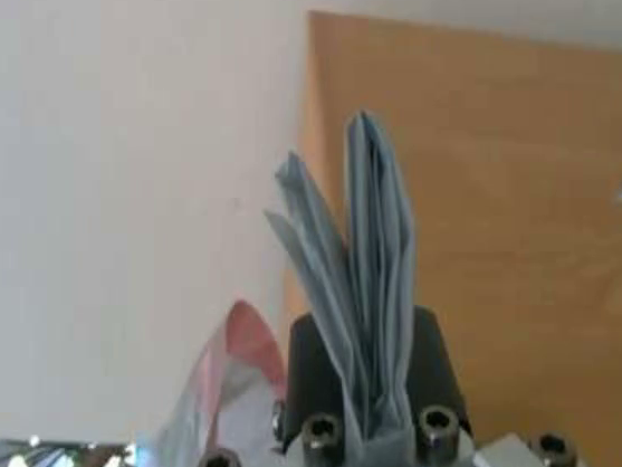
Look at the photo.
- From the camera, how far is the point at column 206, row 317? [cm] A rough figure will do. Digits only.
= 54
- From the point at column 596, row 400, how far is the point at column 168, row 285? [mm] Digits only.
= 403
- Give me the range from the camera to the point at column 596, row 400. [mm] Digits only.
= 187
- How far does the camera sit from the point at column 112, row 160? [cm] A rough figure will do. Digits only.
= 45
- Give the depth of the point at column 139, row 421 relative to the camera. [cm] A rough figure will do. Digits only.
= 59
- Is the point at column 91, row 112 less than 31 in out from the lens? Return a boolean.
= True
